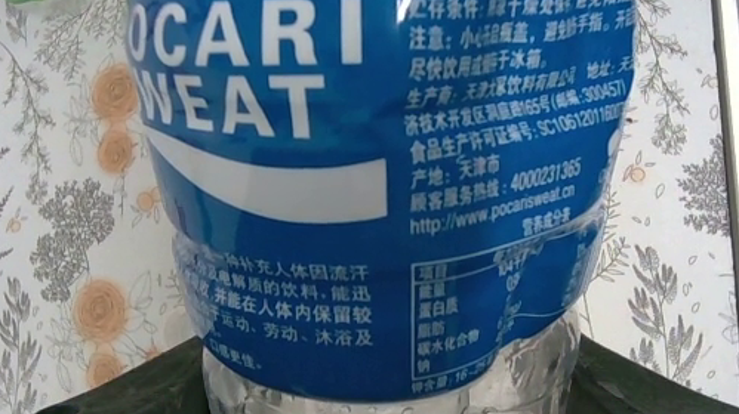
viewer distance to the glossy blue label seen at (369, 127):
5.8 cm.
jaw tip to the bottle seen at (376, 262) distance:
8.7 cm.
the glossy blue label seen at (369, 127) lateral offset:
Left: 0.3 cm.
